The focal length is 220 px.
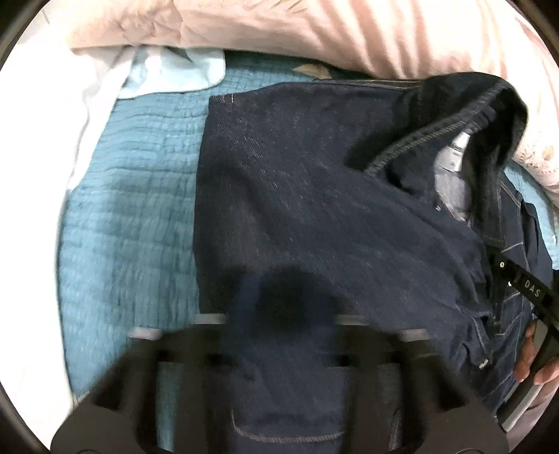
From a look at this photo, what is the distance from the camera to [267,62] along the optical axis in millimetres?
173

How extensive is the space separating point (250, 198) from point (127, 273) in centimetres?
10.7

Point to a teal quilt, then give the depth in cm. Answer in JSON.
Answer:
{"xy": [132, 209], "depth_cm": 13.3}

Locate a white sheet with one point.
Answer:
(70, 104)

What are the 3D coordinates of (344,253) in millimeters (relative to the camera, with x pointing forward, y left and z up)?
(135, -42, -15)

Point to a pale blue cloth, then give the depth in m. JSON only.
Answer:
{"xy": [174, 70], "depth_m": 0.150}

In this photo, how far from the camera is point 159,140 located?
14.4cm

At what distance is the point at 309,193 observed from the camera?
133mm

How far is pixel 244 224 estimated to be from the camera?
12.4 cm

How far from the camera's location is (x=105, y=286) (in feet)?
0.39

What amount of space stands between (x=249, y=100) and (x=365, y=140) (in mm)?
99

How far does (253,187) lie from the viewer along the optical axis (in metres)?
0.13

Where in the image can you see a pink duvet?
[314, 31]

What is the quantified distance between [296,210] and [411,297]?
0.11 m

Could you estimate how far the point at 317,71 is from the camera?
177mm

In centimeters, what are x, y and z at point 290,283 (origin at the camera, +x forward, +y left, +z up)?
(12.3, -0.6, -3.1)

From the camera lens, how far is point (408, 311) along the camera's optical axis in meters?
0.13

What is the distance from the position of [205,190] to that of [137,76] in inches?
6.96

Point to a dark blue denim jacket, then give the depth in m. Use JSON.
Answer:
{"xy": [314, 195], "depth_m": 0.134}
